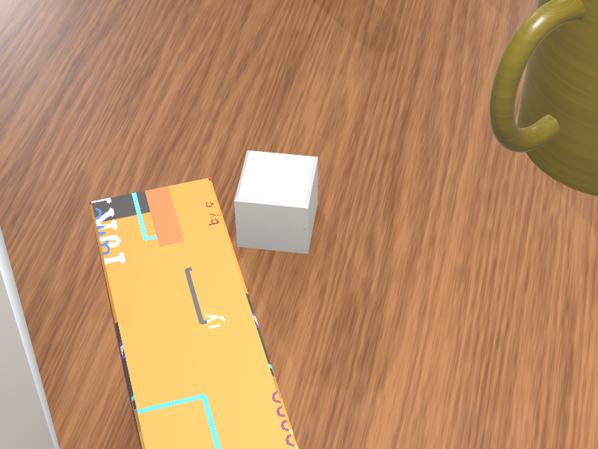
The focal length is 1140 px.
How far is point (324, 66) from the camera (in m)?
0.549
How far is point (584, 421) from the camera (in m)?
0.410
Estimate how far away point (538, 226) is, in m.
0.476
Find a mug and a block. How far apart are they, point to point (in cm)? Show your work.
Mug: pixel (552, 92), depth: about 46.9 cm
Block: pixel (276, 201), depth: about 44.6 cm
Difference in the image plane: about 12.2 cm
Depth difference = 46.9 - 44.6 = 2.3 cm
Distance = sqrt(difference in the image plane^2 + depth difference^2) = sqrt(12.2^2 + 2.3^2) = 12.4 cm
